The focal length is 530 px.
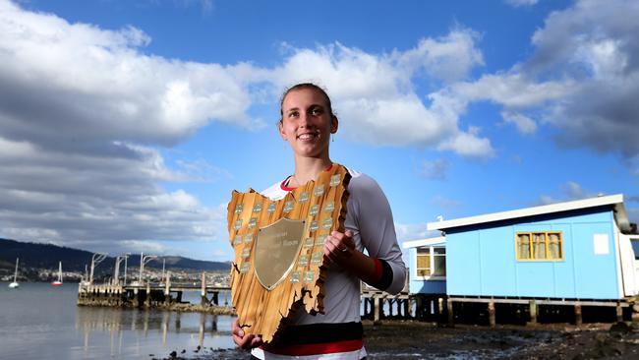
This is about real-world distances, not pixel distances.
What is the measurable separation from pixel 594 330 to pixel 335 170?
2136 cm

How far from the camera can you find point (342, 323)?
206 centimetres

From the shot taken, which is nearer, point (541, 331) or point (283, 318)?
point (283, 318)

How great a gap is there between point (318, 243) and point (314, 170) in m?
0.43

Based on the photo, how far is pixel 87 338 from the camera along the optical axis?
97.0 ft

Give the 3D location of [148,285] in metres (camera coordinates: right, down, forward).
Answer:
(-16.42, 10.17, 50.91)

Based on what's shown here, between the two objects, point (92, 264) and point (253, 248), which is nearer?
point (253, 248)

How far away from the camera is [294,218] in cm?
222

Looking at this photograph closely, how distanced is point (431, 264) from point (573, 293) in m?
7.62

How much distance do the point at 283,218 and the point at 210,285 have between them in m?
46.6

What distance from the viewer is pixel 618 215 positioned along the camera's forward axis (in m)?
23.1

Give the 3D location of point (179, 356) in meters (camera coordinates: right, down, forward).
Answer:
(-5.63, 7.09, 21.23)

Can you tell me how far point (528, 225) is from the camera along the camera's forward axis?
21.6 meters

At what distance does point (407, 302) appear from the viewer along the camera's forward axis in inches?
1225

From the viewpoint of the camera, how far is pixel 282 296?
207 cm

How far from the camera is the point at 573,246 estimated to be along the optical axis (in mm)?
20625

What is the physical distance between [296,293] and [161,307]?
167 ft

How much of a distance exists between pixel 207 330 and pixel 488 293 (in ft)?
61.0

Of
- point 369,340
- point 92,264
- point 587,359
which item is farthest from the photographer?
point 92,264

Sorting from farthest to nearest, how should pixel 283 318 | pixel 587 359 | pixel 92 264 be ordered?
pixel 92 264 → pixel 587 359 → pixel 283 318

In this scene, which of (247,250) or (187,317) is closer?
(247,250)

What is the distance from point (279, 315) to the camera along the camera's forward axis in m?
2.03

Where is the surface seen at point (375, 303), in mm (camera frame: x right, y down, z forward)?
(3063, 6803, 29156)
